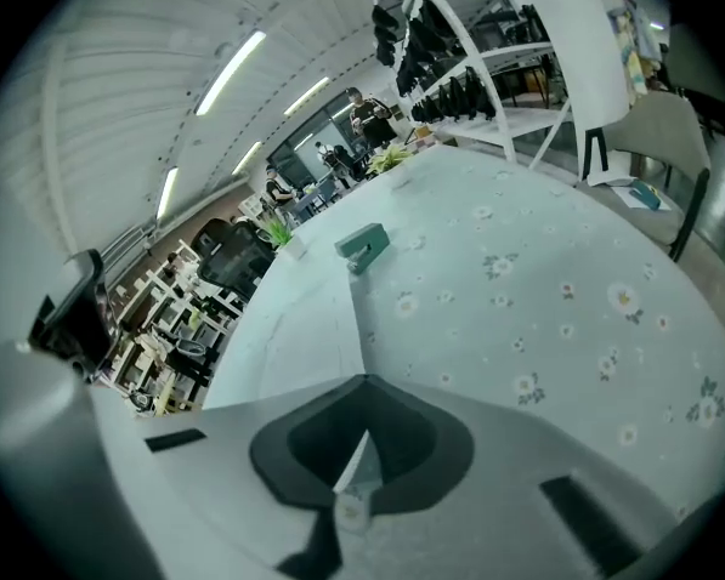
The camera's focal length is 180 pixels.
Could you figure out which of the teal stapler near (x=363, y=244) and the point at (x=232, y=205) is farther away? point at (x=232, y=205)
How far away from the viewer does the point at (x=343, y=249) sit? Measure in centimetres. Leave out the unit. 20.4
Is the point at (x=251, y=249) nearer to the point the photo was taken from than the point at (x=514, y=227)? Nope
Work out how far the point at (x=256, y=392) is from the camera's viewpoint. Measure in centimetres. Leave out the unit. 18.8
Tell which is farther away: the point at (x=310, y=165) or the point at (x=491, y=364). point at (x=310, y=165)
What's the length of the vector from the point at (x=310, y=165) to the teal stapler near (x=363, y=244)? Measure in centimetres. Leave out the unit. 632.3
